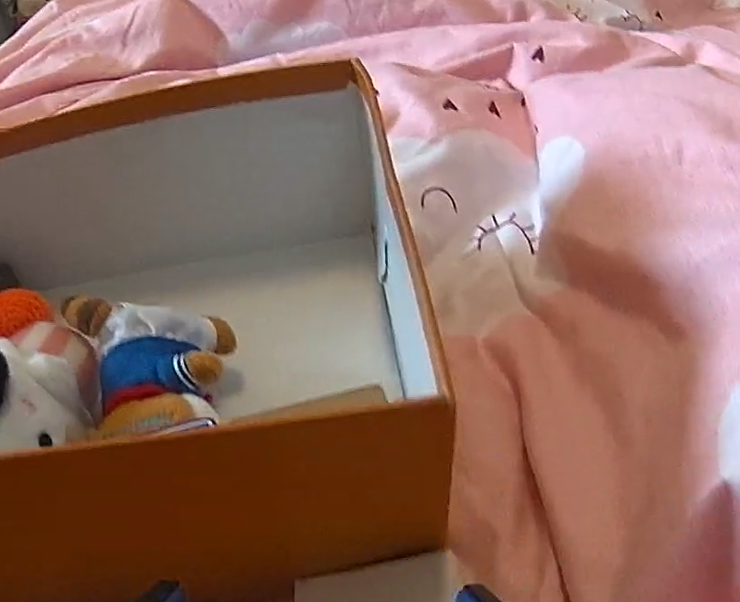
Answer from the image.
Q1. From the camera's point of view, is point column 123, row 485 or point column 659, row 242 farther away?
A) point column 659, row 242 B) point column 123, row 485
A1. A

Q2. delta depth point column 473, row 51 vs point column 578, row 223?
A) 160.5 cm B) 41.9 cm C) 82.1 cm D) 21.4 cm
A2. D

Q3. Please compute the straight-line distance between point column 173, row 121 and point column 123, row 485.
A) 32.5 cm B) 49.4 cm C) 21.4 cm D) 14.1 cm
A3. C

